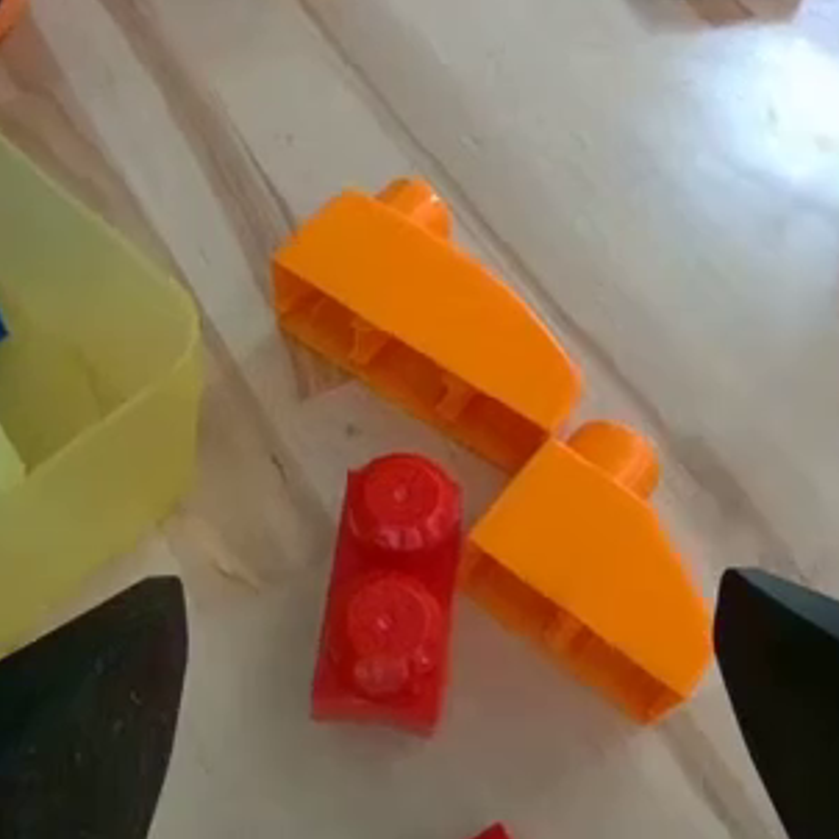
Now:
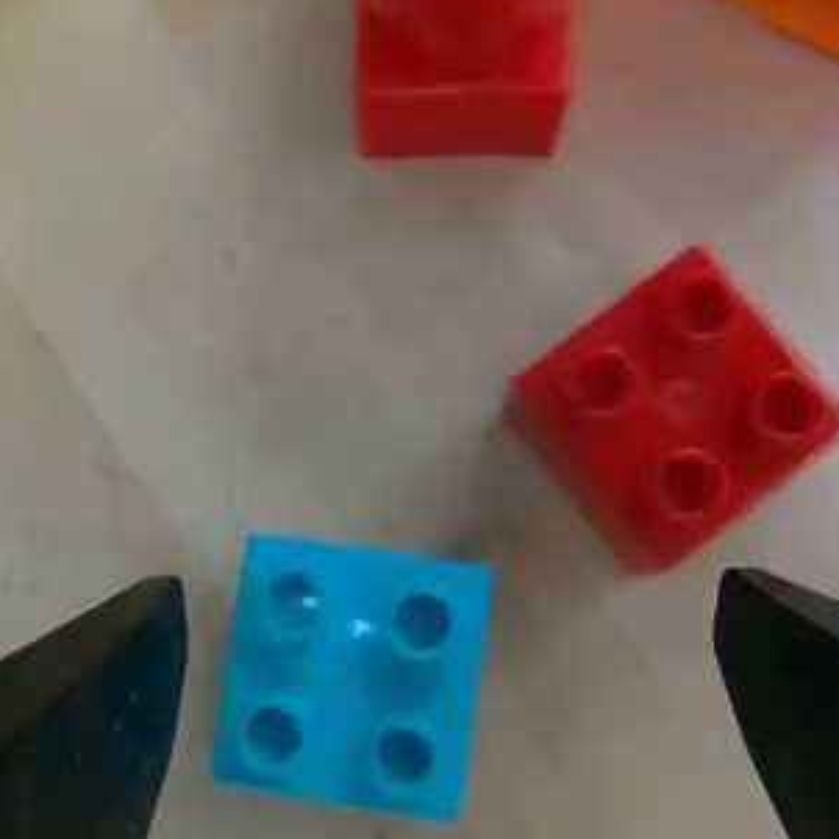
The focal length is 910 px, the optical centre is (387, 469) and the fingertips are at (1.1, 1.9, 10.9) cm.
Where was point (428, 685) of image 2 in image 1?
out of view
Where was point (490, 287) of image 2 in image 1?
[383, 815]
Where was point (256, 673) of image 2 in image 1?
out of view
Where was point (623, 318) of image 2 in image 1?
out of view
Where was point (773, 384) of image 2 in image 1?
out of view
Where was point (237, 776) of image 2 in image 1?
out of view
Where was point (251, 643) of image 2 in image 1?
out of view
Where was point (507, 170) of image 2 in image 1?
[403, 739]
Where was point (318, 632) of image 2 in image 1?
out of view
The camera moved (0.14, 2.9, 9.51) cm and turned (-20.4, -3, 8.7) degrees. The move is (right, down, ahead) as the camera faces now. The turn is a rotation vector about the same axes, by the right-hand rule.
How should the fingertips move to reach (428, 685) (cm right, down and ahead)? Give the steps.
Same point in image 1: out of view, so can't triangulate
Depth ≈ 11.0 cm
Right of the camera = (x - centre x) × depth / focal length = (428 - 387) × 11.0 / 910 = 0.5 cm
Down from the camera = (y - centre y) × depth / focal length = (685 - 469) × 11.0 / 910 = 2.6 cm
Offset = (right, down, depth) - fingertips = (0.5, 2.6, 11.0) - (1.1, 1.9, 10.9) = (-0.6, 0.7, 0.1) cm
Would the fingertips close on that exact spot? yes
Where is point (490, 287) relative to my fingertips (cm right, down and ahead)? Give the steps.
Same point in image 1: (383, 815)
Lens distortion: small
Without the rotation = (383, 815) rotated by (20.4, 3, -8.7) degrees = (455, 470)
Shift in y = 470 - 287 = 183 px
Pixels from centre = 470 - 469 = 1 px
Depth = (focal length × move down - pixels from centre × move ahead) / shift = (910 × 2.9 - 1 × 9.51) / 183 = (2639 - 9.51) / 183 = 2629.49 / 183 = 14.4 cm
Right of the camera = (x - centre x) × depth / focal length = (490 - 387) × 14.4 / 910 = 1.6 cm
Down from the camera = (y - centre y) × depth / focal length = (287 - 469) × 14.4 / 910 = -2.9 cm
Offset = (right, down, depth) - fingertips = (1.6, -2.9, 14.4) - (1.1, 1.9, 10.9) = (0.5, -4.8, 3.5) cm
Would the fingertips close on that exact spot? no
